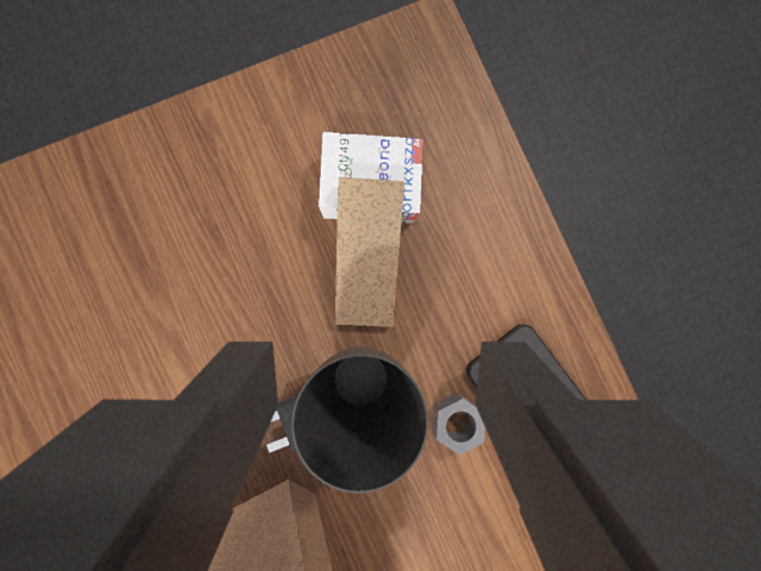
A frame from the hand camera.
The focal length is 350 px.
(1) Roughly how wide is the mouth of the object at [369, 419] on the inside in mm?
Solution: 70
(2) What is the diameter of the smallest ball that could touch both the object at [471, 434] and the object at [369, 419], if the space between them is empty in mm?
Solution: 37
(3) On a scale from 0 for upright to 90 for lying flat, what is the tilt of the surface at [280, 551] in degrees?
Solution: 47
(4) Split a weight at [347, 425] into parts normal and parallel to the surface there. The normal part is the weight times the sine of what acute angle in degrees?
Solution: 10
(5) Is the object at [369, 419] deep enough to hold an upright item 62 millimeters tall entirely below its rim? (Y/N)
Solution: Y
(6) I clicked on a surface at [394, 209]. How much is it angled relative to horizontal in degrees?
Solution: 22
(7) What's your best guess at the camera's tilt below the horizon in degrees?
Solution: 86
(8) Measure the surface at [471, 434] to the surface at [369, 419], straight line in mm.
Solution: 85
